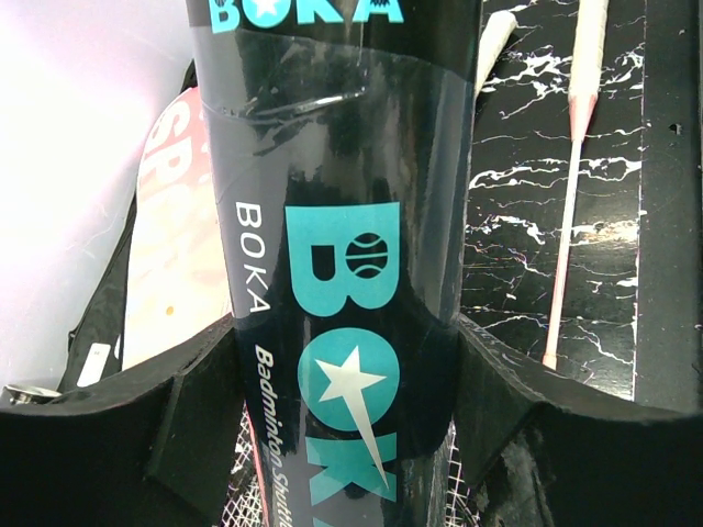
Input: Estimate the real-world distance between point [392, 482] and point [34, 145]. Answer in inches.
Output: Straight line: 27.1 inches.
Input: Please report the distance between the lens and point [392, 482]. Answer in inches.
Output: I'd say 4.5 inches.
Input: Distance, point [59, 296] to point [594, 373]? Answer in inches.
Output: My estimate is 26.8 inches.
